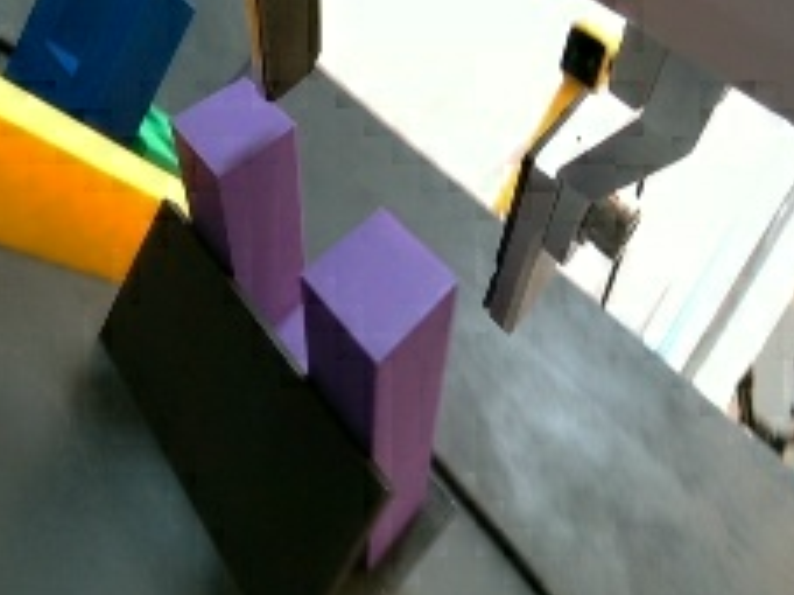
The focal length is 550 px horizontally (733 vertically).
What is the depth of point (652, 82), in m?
0.087
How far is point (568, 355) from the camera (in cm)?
43.2
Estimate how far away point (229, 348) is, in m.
0.179
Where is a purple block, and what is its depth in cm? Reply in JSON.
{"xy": [379, 306], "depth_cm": 13.9}
